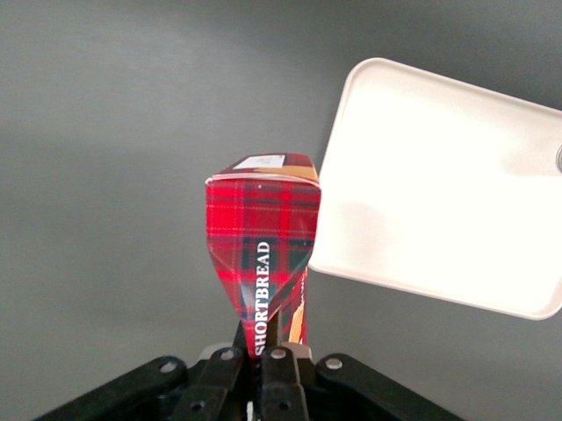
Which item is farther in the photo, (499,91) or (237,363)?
(499,91)

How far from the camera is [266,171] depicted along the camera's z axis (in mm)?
131

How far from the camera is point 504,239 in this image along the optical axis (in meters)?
0.45

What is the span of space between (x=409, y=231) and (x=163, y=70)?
1.176 feet

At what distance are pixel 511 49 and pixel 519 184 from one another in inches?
6.41

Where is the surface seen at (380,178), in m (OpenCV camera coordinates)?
(0.121, -0.046, 0.424)

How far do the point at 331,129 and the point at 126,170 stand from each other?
0.25 meters

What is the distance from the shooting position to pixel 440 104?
405mm

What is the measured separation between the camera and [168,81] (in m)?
0.39

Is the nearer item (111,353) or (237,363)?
(237,363)

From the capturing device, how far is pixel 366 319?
474 mm

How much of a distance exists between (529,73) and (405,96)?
150 millimetres

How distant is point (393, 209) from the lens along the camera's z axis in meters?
0.43

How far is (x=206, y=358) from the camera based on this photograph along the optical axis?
0.12 meters

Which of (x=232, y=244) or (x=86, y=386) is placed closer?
(x=232, y=244)

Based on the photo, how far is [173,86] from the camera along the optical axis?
39.0cm

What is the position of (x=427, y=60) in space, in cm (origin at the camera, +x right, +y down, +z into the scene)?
(16.7, -17.9, 39.4)

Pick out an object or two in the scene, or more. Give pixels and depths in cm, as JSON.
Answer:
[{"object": "box", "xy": [262, 254], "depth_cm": 12.5}]
